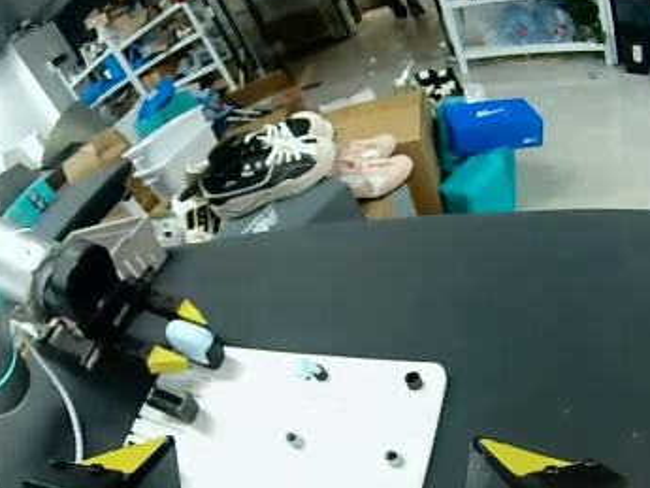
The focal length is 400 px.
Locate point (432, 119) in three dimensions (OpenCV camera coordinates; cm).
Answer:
(37.8, -45.2, 134.0)

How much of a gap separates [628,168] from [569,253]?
1.572 metres

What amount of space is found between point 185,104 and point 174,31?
138.5cm

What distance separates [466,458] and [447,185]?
3.502 ft

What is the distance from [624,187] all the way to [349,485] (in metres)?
1.667

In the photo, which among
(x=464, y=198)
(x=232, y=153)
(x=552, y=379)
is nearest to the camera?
(x=552, y=379)

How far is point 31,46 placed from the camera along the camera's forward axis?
3563 mm

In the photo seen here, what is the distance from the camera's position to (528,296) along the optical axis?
0.297 metres

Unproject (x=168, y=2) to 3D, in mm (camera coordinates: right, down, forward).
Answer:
(-1361, -2204, 2885)

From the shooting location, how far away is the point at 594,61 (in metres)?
2.226

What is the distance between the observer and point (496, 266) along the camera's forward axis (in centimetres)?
33.5

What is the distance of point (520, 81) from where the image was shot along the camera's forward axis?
2289 millimetres

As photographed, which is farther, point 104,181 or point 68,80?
point 68,80

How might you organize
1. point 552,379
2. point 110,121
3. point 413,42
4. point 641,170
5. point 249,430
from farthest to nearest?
1. point 110,121
2. point 413,42
3. point 641,170
4. point 249,430
5. point 552,379

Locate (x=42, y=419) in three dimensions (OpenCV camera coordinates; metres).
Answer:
(-0.430, 0.247, 0.445)

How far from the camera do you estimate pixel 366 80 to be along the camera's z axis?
3.141m

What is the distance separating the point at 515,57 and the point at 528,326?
3.136 meters

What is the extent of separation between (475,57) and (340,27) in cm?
227.4

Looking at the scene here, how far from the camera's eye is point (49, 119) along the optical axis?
13.237 feet

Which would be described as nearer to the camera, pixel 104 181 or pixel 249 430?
pixel 249 430

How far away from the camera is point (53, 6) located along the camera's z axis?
3.392 m

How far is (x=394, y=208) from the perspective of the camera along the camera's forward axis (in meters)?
0.992

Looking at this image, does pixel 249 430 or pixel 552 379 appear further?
pixel 249 430
